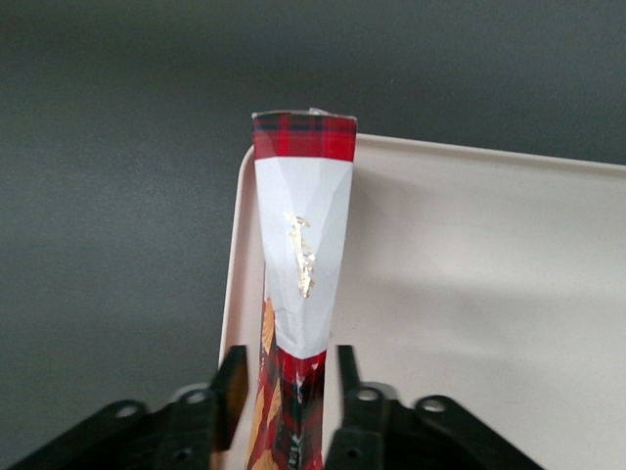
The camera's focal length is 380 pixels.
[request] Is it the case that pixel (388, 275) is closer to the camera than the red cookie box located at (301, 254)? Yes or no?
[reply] No.
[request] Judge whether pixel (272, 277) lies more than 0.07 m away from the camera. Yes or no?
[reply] Yes.
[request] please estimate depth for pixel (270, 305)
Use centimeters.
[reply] 15.2 cm.
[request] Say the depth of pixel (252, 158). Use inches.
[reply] 9.7 in.
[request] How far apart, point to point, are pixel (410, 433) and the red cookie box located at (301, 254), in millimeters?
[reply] 67 mm.
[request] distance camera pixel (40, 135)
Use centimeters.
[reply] 24.6 cm.
